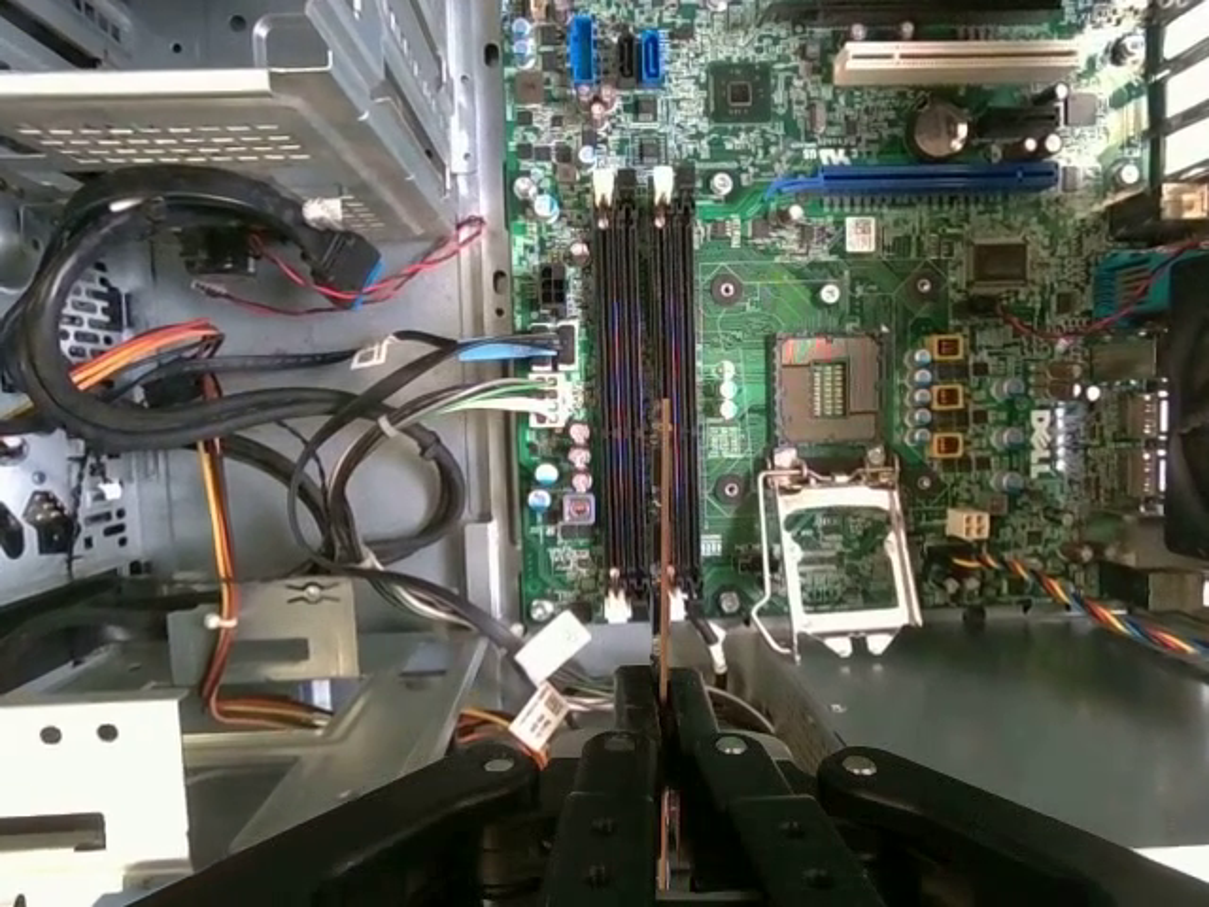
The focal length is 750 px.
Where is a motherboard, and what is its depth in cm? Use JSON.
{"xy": [817, 237], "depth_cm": 27.9}
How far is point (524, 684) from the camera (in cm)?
27.6
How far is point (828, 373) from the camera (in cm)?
28.2
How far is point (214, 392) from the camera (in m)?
0.270
